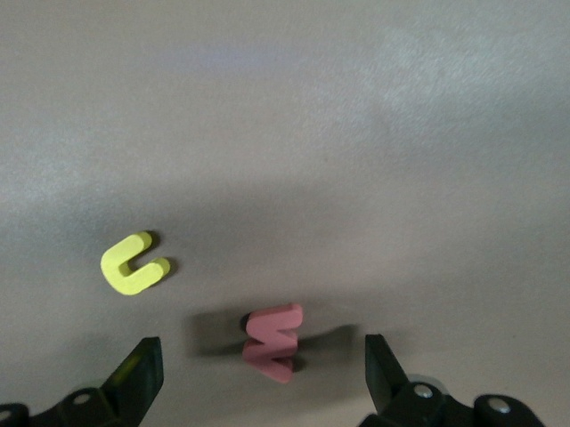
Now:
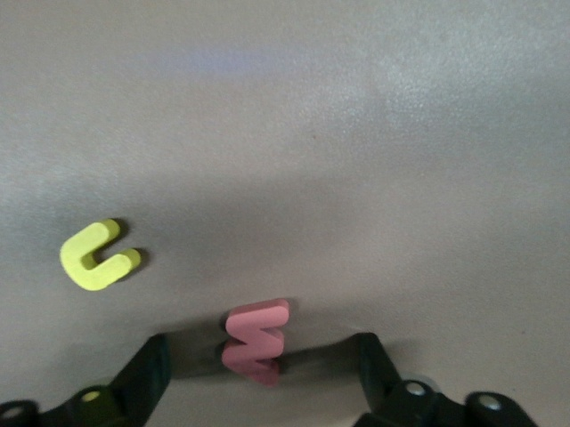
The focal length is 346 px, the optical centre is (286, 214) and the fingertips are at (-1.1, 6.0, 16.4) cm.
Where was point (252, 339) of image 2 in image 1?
[269, 340]
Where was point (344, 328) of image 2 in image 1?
[348, 317]
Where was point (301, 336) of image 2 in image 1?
[309, 325]
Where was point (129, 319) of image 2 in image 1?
[158, 321]
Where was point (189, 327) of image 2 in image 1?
[211, 328]
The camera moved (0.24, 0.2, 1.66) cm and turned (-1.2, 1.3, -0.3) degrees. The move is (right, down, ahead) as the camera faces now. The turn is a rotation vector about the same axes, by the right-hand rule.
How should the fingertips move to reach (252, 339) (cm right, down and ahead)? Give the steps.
Match in image 1: (269, 340)
Lens distortion: small
Corrected for the turn = (269, 340) rotated by (1.2, -1.3, 0.3) degrees = (261, 332)
Shift in x = 261 - 252 = 9 px, too small to triangulate
Depth by eye ≈ 13.8 cm
Right of the camera = (x - centre x) · depth / focal length = (252 - 286) · 13.8 / 346 = -1.4 cm
Down from the camera = (y - centre y) · depth / focal length = (339 - 214) · 13.8 / 346 = 5.0 cm
From the fingertips = (right, down, depth) - fingertips = (-1.4, 5.0, 13.8) - (-1.1, 6.0, 16.4) = (-0.3, -1.0, -2.6) cm
Between the fingers? maybe
